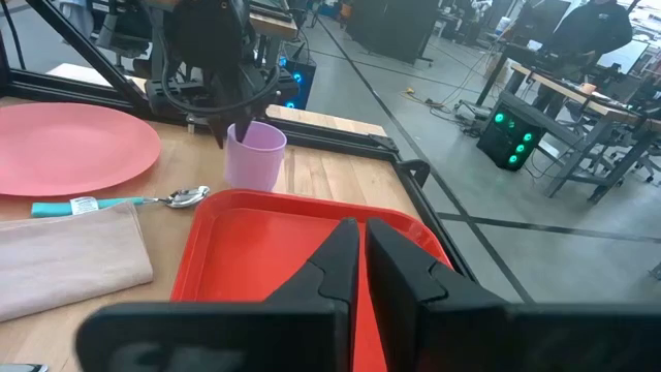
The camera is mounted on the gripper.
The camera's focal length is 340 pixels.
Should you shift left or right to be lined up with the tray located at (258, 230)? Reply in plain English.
Left, I think.
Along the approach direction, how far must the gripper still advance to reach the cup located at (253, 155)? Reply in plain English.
The cup located at (253, 155) is 35.9 centimetres ahead.
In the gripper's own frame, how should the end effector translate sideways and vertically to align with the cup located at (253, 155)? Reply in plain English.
To center the cup located at (253, 155) on the tool axis, the gripper moves 11.9 centimetres left and 7.0 centimetres down.
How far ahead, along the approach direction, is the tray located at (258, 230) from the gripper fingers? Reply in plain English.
Around 31.0 centimetres to go.
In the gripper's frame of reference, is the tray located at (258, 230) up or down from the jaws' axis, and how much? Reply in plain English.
The up/down move of the end effector in its own frame that lines it up with the tray located at (258, 230) is 16.3 centimetres down.
